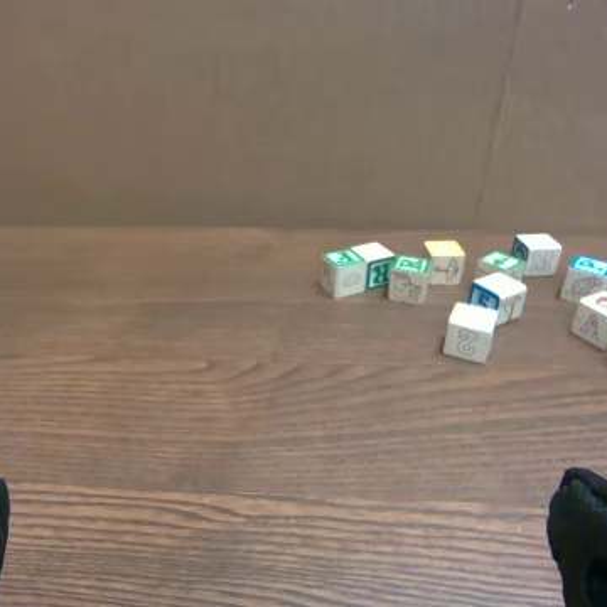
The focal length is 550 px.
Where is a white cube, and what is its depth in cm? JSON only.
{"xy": [471, 322], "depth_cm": 38.4}
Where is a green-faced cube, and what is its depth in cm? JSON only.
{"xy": [408, 287], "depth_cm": 46.2}
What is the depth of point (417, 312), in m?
0.46
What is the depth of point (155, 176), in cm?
61.8
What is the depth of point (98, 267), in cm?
54.9
